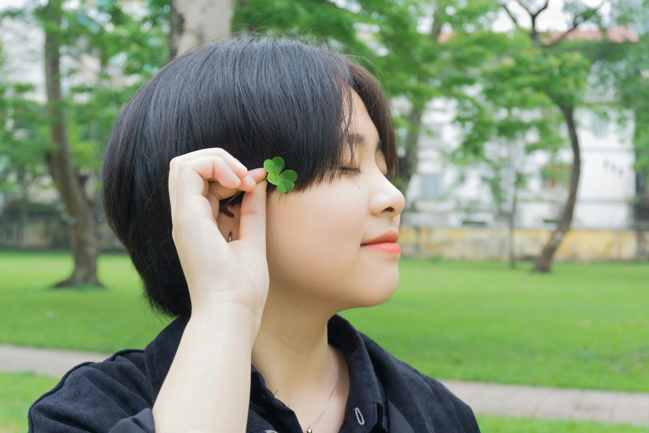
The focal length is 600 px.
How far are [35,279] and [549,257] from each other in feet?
54.5

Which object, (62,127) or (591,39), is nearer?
(62,127)

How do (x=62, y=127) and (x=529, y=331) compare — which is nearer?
(x=529, y=331)

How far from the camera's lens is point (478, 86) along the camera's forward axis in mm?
13516

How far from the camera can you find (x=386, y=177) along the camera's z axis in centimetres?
176

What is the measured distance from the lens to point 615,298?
13.6 meters

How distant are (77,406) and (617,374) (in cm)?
669

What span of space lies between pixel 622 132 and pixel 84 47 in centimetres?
2154

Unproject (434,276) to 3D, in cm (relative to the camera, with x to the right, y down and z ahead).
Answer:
(361, 198, 1975)

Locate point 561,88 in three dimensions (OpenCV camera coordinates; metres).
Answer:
(4.48, -2.42, 11.30)

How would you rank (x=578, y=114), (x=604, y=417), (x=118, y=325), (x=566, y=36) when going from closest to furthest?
(x=604, y=417) → (x=118, y=325) → (x=566, y=36) → (x=578, y=114)

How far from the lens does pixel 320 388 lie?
1662 mm

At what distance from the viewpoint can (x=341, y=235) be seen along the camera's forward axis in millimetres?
1401

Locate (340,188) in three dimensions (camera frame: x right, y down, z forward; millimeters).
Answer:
(38, -67, 1432)

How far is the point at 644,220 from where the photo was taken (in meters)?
33.2

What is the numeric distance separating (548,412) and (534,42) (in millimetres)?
11641

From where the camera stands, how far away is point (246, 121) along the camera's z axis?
1.41 meters

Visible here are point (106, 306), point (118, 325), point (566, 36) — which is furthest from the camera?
point (566, 36)

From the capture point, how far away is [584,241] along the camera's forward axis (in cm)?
2925

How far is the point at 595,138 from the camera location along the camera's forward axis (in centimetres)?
3469

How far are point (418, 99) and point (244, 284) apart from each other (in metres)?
9.51

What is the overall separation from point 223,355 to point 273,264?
36 cm

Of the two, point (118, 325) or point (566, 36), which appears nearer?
point (118, 325)
